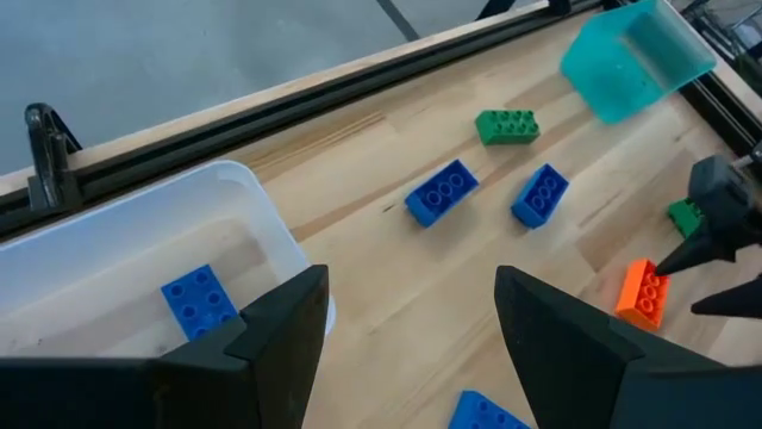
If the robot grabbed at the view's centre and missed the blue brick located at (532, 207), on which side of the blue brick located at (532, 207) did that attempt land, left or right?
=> Left
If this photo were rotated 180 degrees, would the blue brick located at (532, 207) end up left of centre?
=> Yes
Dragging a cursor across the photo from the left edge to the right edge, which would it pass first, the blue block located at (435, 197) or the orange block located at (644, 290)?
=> The blue block
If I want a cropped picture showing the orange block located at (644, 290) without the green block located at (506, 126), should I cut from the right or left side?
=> Left
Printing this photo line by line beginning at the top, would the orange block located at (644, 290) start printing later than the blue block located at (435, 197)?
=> Yes
